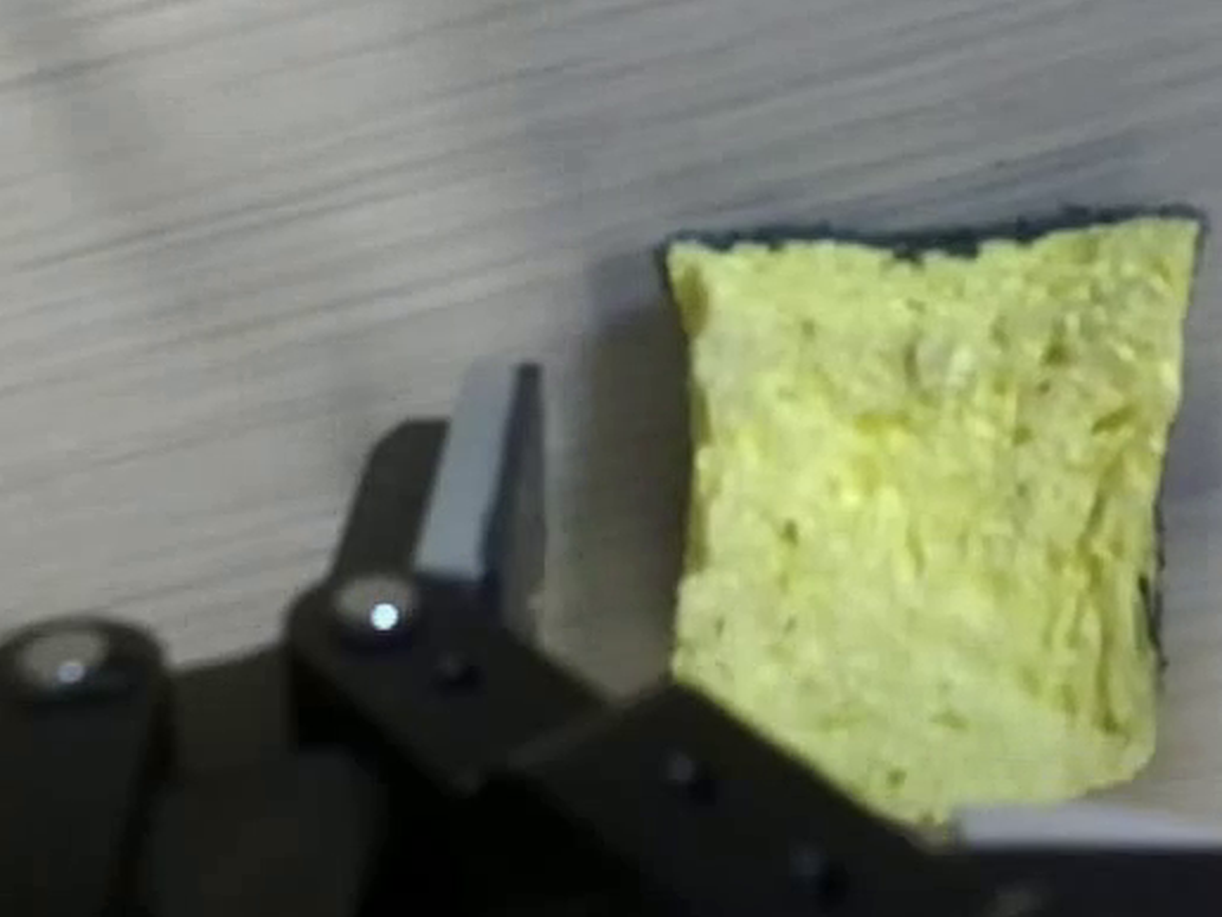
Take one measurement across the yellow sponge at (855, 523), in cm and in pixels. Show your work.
Actual size ≈ 4.6 cm
Edges: (692, 526), (1154, 518)
Apparent size = √((1154 − 692)² + (526 − 518)²) = 462 px
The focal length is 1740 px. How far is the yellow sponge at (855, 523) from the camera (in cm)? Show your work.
Depth = focal length × actual size ÷ apparent size = 1740 × 4.6 ÷ 462 = 17.3 cm
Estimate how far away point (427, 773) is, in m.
0.103
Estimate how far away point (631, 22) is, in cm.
17.1
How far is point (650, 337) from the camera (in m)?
0.186
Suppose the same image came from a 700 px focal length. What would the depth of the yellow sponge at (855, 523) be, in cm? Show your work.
Depth = focal length × actual size ÷ apparent size = 700 × 4.6 ÷ 462 = 7.0 cm
